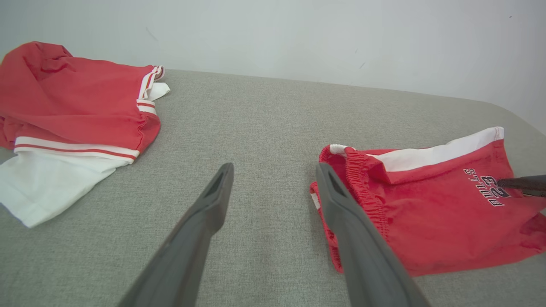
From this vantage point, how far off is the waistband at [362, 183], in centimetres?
18.9 centimetres.

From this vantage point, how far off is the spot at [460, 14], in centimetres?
51.5 centimetres.

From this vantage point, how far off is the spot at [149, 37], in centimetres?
50.9 centimetres.

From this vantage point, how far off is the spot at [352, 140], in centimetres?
29.0 centimetres.

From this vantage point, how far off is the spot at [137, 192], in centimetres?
20.3 centimetres.

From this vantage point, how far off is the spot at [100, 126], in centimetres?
22.5 centimetres.

